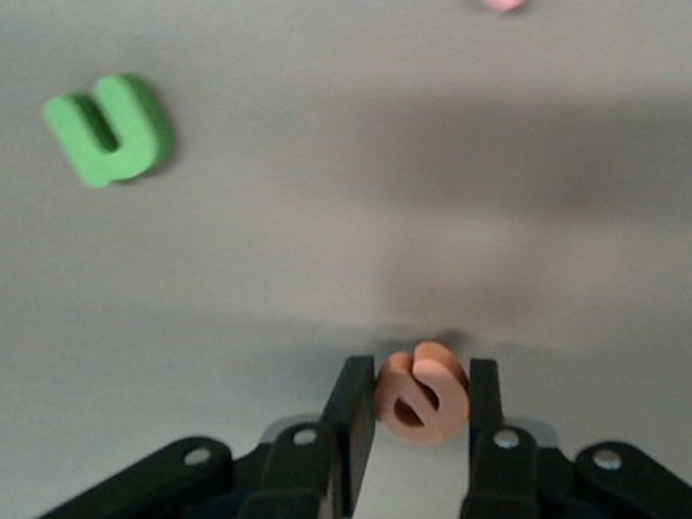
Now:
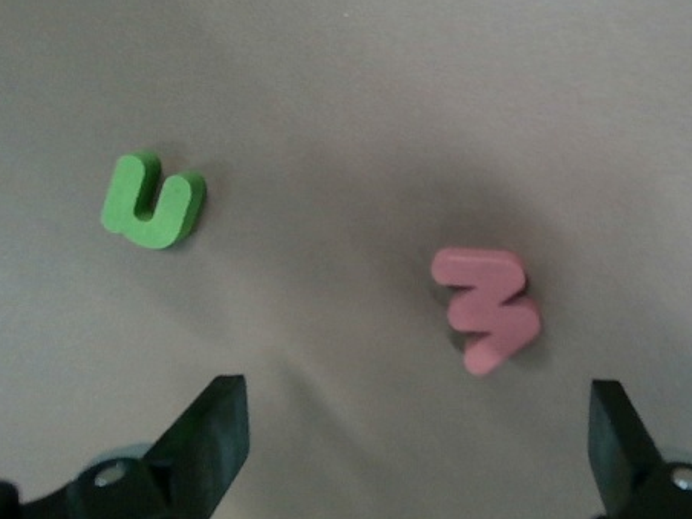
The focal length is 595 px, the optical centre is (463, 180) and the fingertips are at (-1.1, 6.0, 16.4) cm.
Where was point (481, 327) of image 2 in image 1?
out of view
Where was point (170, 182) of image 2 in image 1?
[105, 92]
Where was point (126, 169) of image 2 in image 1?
[59, 116]
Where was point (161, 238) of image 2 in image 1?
[146, 150]
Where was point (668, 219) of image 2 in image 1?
out of view
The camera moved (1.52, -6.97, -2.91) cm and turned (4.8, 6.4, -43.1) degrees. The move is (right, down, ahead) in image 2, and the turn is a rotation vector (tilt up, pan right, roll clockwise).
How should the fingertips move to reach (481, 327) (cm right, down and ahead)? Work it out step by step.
Same point in image 1: out of view, so can't triangulate
Depth by eye ≈ 16.6 cm
Right of the camera = (x - centre x) * depth / focal length = (481 - 463) * 16.6 / 595 = 0.5 cm
Down from the camera = (y - centre y) * depth / focal length = (327 - 180) * 16.6 / 595 = 4.1 cm
From the fingertips = (right, down, depth) - fingertips = (0.5, 4.1, 16.6) - (-1.1, 6.0, 16.4) = (1.6, -1.9, 0.2) cm
If I closed now, would that point be between the fingertips? maybe
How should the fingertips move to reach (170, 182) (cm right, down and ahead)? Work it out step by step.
Same point in image 1: (105, 92)
Lens distortion: small
Without the rotation = (105, 92) rotated by (-4.8, -6.4, 43.1) degrees = (175, -118)
Disparity in y = -118 - 182 = -300 px
Pixels from centre = -118 - 180 = -298 px
Depth = (focal length * move down - pixels from centre * move ahead) / disparity = (595 * (-6.97) - (-298) * (-2.91)) / (-300) = (-4147.15 - 867.18) / (-300) = -5014.33 / (-300) = 16.7 cm
Right of the camera = (x - centre x) * depth / focal length = (170 - 463) * 16.7 / 595 = -8.2 cm
Down from the camera = (y - centre y) * depth / focal length = (182 - 180) * 16.7 / 595 = 0.1 cm
From the fingertips = (right, down, depth) - fingertips = (-8.2, 0.1, 16.7) - (-1.1, 6.0, 16.4) = (-7.1, -5.9, 0.3) cm
If I closed now, would that point be between the fingertips? no
